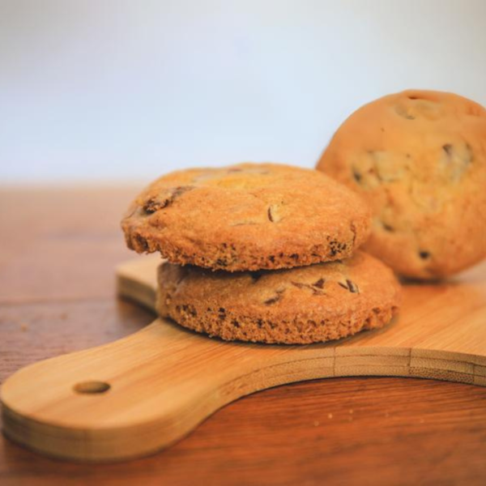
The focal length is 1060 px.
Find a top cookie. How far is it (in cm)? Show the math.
Location: (248, 217)
Edge pixels: (124, 219), (369, 217)
Apparent span = sqrt((369 - 124)^2 + (219 - 217)^2) = 245 px
Physical span ≈ 7.0 cm
Distance = focal length * physical span / apparent span = 1060 * 7.0 / 245 = 30.3 cm
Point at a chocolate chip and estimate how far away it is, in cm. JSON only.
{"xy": [311, 286], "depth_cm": 30.5}
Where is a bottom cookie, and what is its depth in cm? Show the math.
Location: (281, 300)
Edge pixels: (157, 303), (398, 298)
Apparent span = sqrt((398 - 157)^2 + (303 - 298)^2) = 241 px
Physical span ≈ 6.9 cm
Distance = focal length * physical span / apparent span = 1060 * 6.9 / 241 = 30.3 cm
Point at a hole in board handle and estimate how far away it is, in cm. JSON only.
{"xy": [91, 387], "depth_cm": 27.6}
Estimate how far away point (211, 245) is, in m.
0.295
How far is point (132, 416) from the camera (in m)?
0.259
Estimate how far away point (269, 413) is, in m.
0.283
